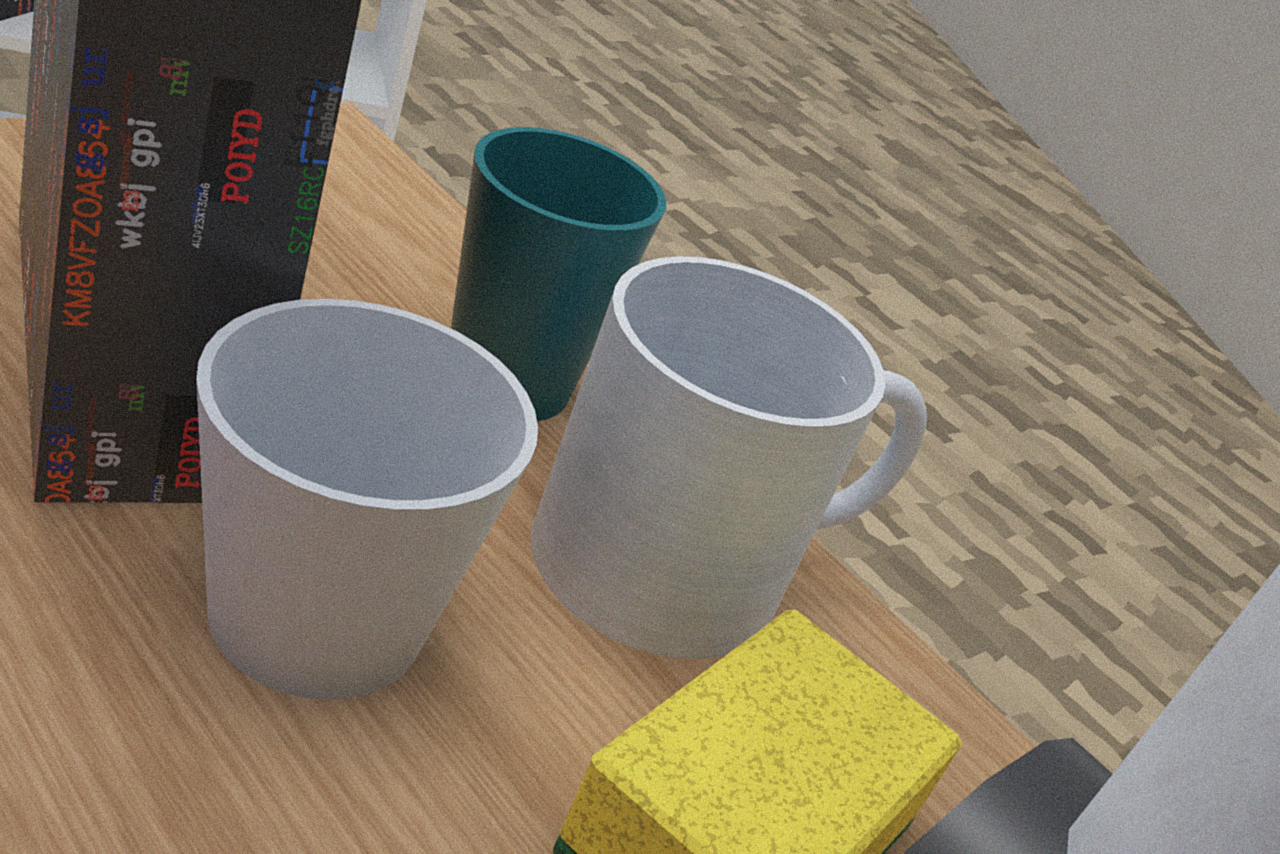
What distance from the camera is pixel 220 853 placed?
0.333 m

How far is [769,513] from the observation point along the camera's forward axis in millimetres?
403

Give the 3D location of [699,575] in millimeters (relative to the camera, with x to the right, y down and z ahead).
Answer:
(17, 43, 413)

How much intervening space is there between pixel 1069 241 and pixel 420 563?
3.258 meters

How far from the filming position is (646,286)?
1.424ft

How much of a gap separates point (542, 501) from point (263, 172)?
0.457ft

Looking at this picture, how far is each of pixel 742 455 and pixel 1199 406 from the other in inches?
107.84

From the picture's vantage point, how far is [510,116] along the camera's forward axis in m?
2.991

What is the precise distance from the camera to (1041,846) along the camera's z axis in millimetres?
215

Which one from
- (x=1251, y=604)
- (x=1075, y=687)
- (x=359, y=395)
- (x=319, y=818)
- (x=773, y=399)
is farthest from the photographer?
(x=1075, y=687)

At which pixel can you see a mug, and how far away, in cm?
(700, 474), 39.3 cm

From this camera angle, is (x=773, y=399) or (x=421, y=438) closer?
(x=421, y=438)

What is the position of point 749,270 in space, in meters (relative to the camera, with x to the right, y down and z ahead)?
(0.034, -0.049, 0.447)

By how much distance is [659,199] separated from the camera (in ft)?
1.576

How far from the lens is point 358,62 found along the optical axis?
6.226 ft

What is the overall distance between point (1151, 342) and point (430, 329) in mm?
2924

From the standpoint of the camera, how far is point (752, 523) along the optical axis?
0.404m

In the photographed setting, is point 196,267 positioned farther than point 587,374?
No
